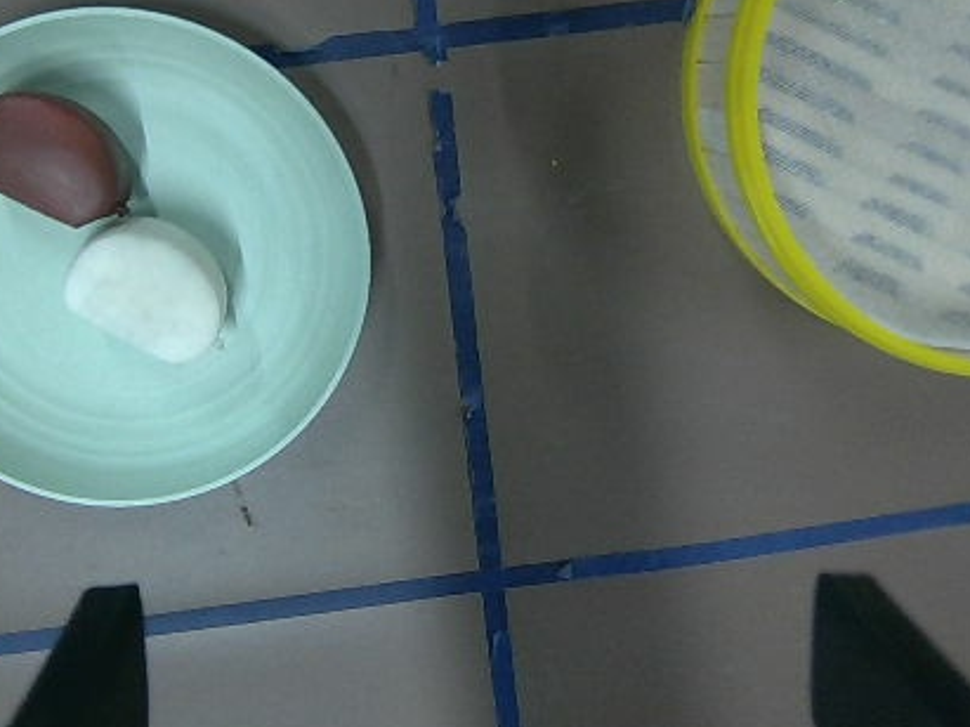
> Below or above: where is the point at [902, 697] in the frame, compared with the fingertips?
The point at [902, 697] appears below the fingertips in the frame.
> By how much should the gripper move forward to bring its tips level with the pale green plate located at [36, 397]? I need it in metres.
Around 0.291 m forward.
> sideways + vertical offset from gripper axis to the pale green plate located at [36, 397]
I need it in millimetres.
Shift 161 mm left and 50 mm down.
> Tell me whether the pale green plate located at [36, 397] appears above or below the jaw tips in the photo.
The pale green plate located at [36, 397] appears above the jaw tips in the photo.
